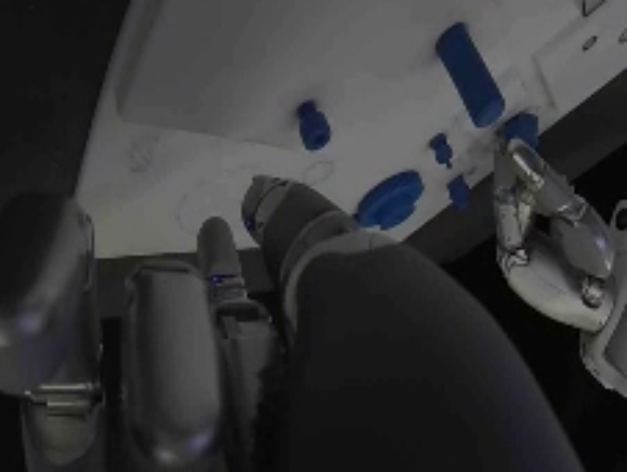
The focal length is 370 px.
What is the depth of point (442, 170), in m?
0.335
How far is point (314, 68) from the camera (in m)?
0.147
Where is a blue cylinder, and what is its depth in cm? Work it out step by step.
Pixel: (473, 79)
Edges: (448, 32), (494, 120)
Size in the image = √((494 - 448)² + (120 - 32)²) = 99 px
Real size ≈ 4.0 cm
Distance from the camera = focal length × real size / size in the image = 370 × 4.0 / 99 = 14.9 cm
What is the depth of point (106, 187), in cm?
17.3
